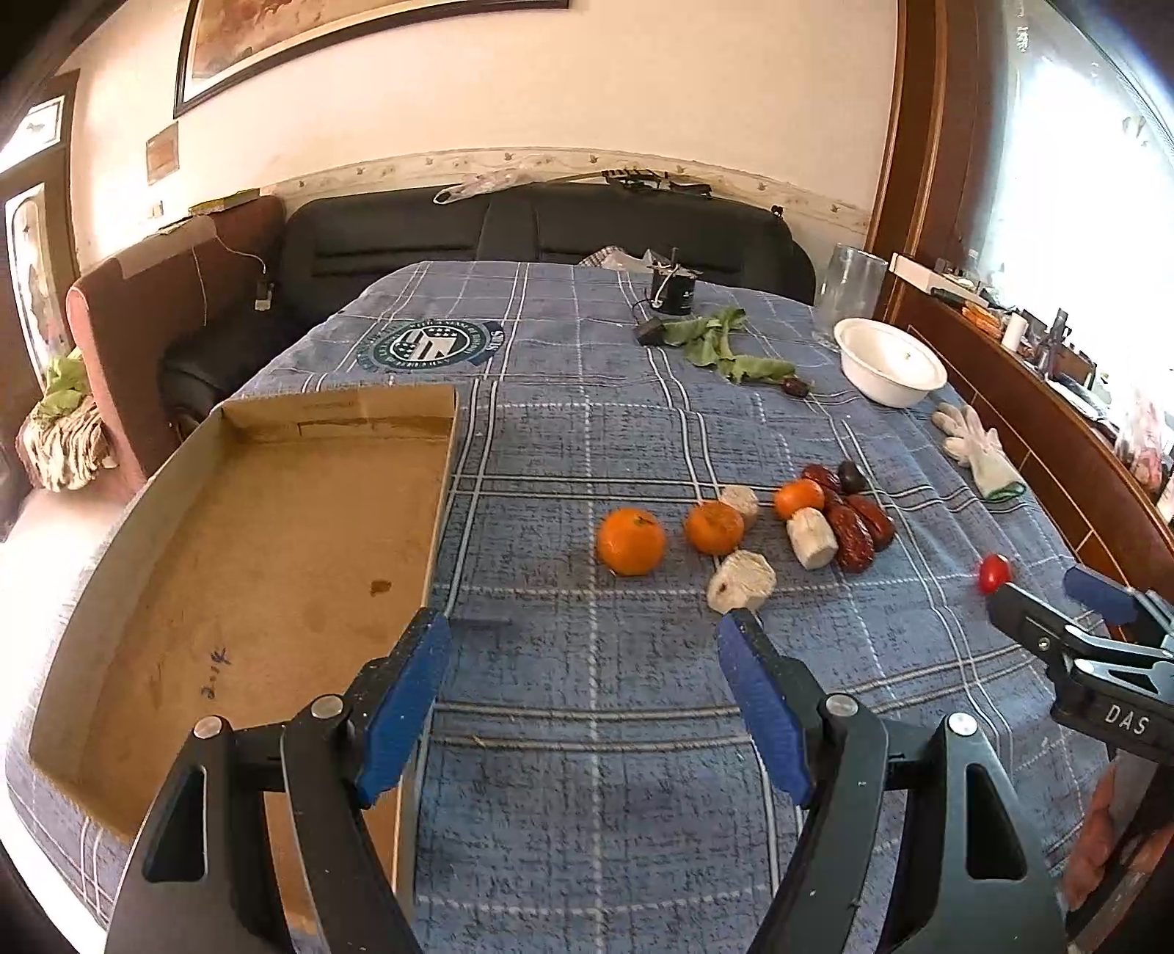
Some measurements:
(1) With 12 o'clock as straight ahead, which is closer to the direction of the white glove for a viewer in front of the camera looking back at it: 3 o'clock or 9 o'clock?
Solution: 9 o'clock
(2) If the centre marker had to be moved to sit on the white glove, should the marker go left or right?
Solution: right
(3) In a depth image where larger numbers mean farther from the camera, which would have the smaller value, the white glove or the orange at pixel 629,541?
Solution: the orange
